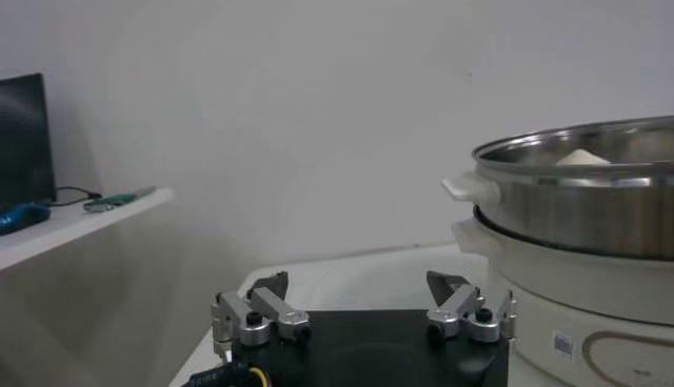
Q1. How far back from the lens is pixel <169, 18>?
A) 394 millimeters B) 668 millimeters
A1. B

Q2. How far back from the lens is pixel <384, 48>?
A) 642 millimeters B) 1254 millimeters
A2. A

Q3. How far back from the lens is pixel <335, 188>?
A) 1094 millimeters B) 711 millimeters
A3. B

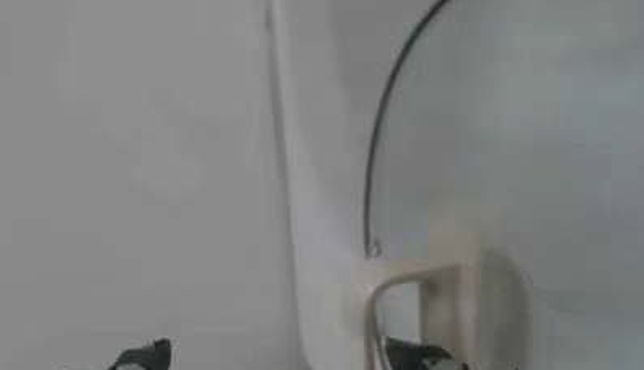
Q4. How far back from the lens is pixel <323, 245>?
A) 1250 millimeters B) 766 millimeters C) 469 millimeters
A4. C

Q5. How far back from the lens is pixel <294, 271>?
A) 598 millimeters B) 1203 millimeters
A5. A

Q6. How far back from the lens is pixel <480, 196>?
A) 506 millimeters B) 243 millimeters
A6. B

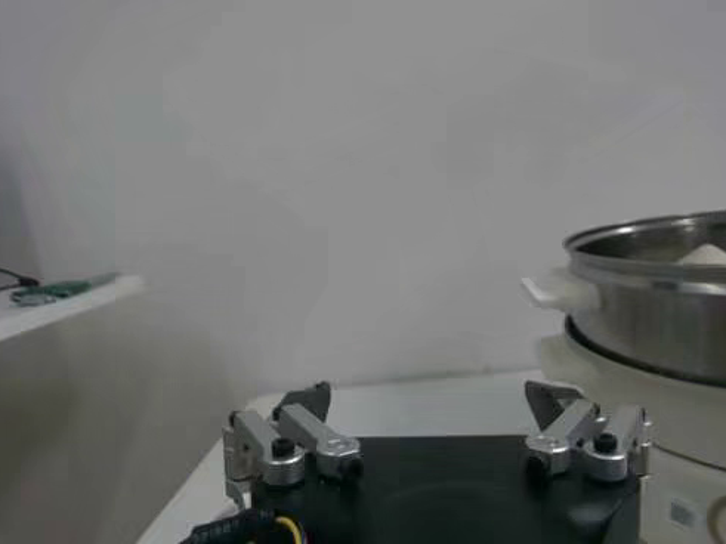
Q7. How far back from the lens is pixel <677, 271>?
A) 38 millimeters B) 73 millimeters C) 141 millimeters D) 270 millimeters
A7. D

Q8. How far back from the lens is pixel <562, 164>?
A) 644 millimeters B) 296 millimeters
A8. A

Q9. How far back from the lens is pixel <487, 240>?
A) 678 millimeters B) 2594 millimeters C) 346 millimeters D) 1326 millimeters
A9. A

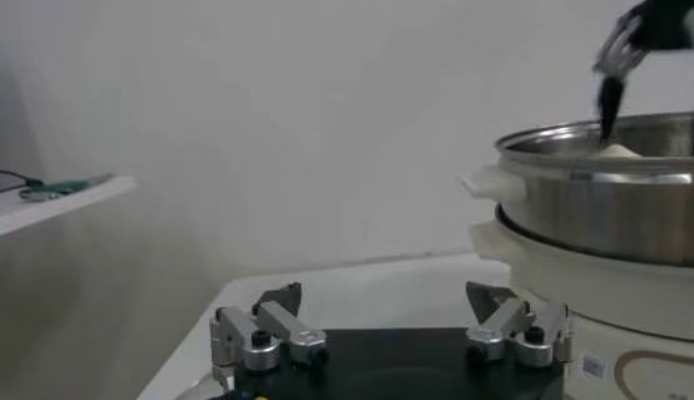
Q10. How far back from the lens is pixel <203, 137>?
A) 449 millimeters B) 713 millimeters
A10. B

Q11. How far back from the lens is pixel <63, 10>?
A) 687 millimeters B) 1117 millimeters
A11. A

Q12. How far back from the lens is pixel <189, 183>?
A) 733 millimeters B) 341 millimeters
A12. A

